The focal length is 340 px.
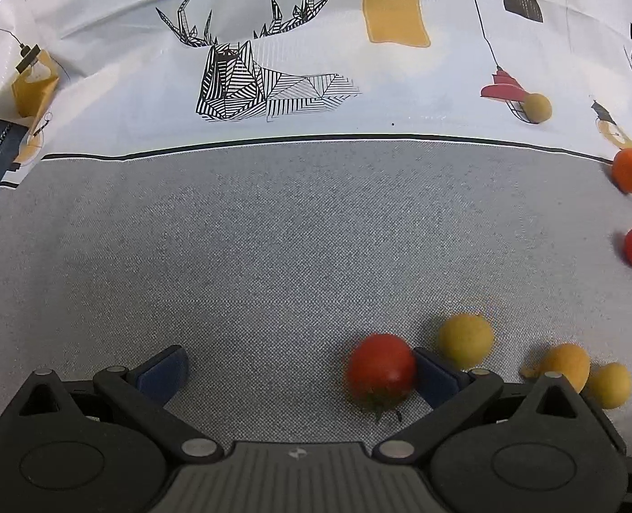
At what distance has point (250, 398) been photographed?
0.458 feet

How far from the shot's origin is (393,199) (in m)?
0.191

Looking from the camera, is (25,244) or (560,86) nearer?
(25,244)

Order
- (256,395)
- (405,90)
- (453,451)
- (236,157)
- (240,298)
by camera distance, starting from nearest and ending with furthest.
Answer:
(453,451)
(256,395)
(240,298)
(236,157)
(405,90)

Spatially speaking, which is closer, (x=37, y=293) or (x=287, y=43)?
(x=37, y=293)

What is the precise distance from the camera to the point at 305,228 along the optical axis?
182mm

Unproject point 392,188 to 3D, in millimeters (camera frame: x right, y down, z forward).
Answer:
(46, -41, 194)

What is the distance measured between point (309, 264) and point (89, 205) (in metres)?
0.156

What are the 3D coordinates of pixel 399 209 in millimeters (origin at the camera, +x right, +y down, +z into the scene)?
(48, -27, 187)

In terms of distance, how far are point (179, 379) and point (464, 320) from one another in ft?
0.419

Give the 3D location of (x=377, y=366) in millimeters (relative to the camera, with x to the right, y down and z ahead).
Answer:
(25, 44, 129)

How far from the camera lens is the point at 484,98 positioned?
0.238 meters

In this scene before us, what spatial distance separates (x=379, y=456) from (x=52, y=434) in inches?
2.77

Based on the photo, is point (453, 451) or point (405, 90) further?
point (405, 90)

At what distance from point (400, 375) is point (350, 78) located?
0.739ft

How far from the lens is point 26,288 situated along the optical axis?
155mm

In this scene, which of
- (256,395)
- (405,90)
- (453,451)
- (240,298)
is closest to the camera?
(453,451)

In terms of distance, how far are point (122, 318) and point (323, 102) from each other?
0.650ft

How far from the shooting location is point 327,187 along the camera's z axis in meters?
0.195

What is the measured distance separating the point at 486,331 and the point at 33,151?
378 mm

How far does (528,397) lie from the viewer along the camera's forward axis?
7.2 cm

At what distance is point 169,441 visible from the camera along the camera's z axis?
2.29 inches

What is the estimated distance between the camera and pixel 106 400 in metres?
0.073
